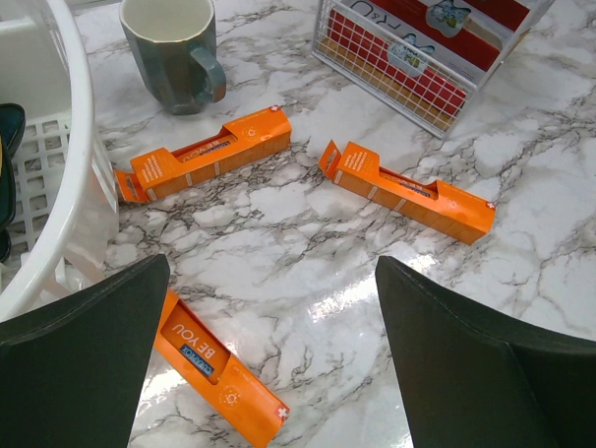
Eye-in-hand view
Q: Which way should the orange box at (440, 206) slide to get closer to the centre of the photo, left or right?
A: Left
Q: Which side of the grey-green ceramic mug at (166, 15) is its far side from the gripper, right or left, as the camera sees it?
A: Left
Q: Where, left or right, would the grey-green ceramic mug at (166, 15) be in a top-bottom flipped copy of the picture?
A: Left
